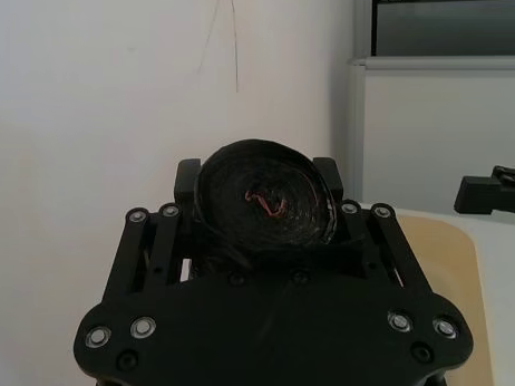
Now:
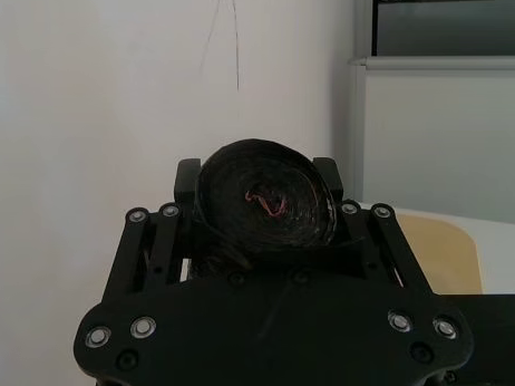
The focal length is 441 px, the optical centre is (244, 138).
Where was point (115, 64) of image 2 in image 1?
[113, 64]
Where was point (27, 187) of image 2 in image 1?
[25, 187]
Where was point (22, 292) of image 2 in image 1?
[20, 291]
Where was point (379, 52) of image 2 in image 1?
[379, 53]
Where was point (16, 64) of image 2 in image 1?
[14, 65]
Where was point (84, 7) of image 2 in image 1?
[81, 8]
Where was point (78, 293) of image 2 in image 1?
[76, 292]
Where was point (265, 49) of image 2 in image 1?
[264, 50]
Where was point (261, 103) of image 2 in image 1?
[260, 103]
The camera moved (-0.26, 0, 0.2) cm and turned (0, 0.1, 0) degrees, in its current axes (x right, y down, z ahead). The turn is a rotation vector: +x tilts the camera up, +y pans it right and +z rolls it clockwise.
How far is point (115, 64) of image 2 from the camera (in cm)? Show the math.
In image 1: (113, 64)
Lens distortion: small
With the camera's turn undone = (113, 64) rotated by (0, -0.1, 0) degrees = (112, 64)
Parallax in x = 112 − 115 = -3 px, too small to triangulate
Depth ≈ 29.3 cm
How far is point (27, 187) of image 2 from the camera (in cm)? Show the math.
In image 1: (25, 187)
Lens distortion: small
With the camera's turn undone = (25, 187) rotated by (0, -0.1, 0) degrees = (24, 187)
Parallax in x = 24 − 27 = -3 px, too small to triangulate
Depth ≈ 23.1 cm
